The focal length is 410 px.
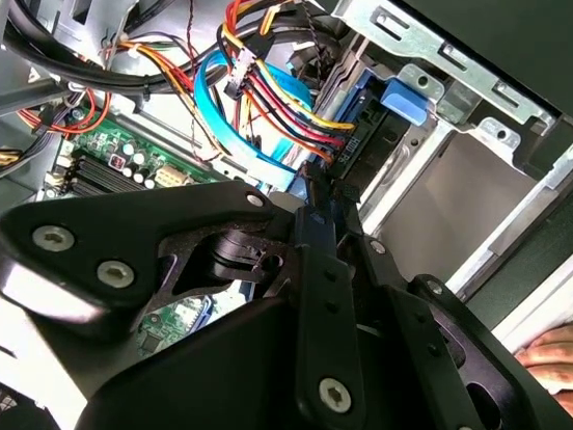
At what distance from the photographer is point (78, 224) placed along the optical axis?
7.6 centimetres

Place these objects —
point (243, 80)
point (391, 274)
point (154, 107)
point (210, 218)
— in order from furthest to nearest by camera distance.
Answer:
1. point (154, 107)
2. point (243, 80)
3. point (391, 274)
4. point (210, 218)

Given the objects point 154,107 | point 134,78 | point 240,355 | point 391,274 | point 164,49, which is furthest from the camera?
point 154,107

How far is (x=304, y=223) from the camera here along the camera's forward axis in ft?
0.385

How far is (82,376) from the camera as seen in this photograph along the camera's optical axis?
0.064 meters

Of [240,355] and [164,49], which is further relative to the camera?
[164,49]

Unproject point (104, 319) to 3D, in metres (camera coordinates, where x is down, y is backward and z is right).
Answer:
(0.017, -0.066, -0.029)

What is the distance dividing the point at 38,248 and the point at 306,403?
49 millimetres

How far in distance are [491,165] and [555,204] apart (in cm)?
7.6

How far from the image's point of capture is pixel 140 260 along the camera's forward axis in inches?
2.94

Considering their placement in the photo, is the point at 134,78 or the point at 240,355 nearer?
the point at 240,355

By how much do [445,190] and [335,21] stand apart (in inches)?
4.84

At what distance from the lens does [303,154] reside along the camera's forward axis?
0.556 feet

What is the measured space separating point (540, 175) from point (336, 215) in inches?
2.99

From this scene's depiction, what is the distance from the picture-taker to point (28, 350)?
70 mm

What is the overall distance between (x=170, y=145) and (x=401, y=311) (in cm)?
26.6

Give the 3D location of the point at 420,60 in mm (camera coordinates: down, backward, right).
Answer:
(-54, -142, 47)

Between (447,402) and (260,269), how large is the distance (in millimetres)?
58

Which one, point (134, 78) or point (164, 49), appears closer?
point (134, 78)

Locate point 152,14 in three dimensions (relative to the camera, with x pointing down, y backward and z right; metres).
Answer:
(-0.135, -0.280, -0.090)

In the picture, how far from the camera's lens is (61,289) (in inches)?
2.53

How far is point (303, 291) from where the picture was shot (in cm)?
8.4

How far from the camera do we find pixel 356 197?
0.497 feet
